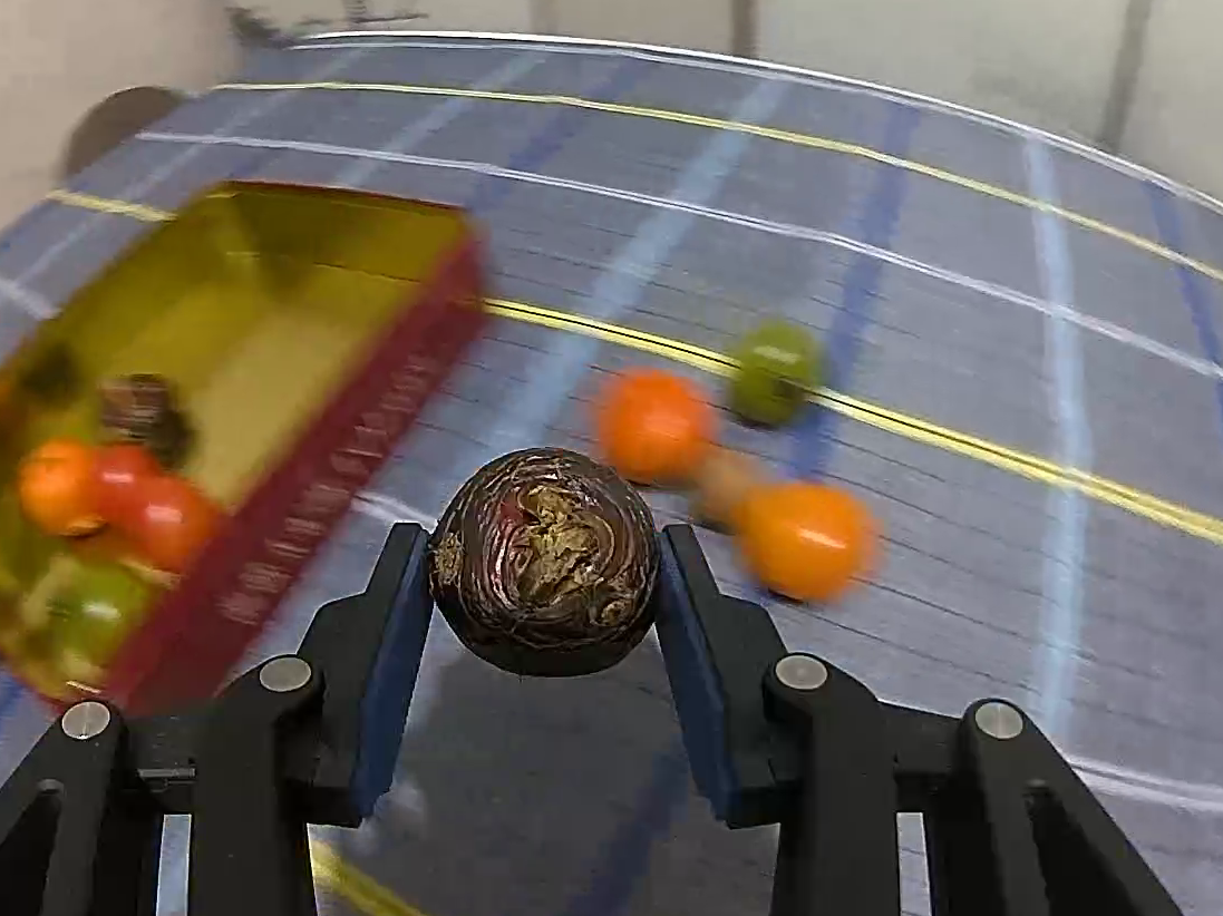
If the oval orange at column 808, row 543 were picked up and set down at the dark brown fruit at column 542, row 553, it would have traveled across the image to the left.
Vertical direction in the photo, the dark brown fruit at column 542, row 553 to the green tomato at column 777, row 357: up.
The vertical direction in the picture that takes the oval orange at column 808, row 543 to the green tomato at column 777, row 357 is up.
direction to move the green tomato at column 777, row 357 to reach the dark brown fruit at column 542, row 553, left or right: left
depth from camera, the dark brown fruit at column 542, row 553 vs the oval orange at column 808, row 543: closer
